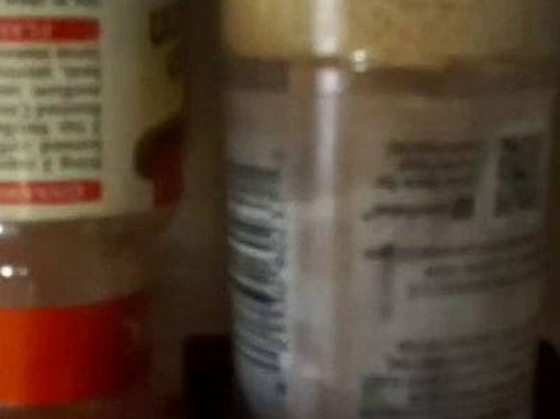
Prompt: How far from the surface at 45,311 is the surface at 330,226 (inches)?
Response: 1.7 inches

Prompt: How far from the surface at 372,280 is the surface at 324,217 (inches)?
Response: 0.4 inches

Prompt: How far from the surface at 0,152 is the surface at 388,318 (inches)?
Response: 2.2 inches

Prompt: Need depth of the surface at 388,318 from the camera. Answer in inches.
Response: 5.0 inches

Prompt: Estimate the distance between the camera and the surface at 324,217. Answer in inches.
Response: 4.9 inches

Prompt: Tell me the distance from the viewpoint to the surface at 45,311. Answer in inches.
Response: 5.6 inches

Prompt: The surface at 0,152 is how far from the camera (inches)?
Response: 5.3 inches

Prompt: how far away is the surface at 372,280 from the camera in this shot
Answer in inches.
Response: 4.9 inches

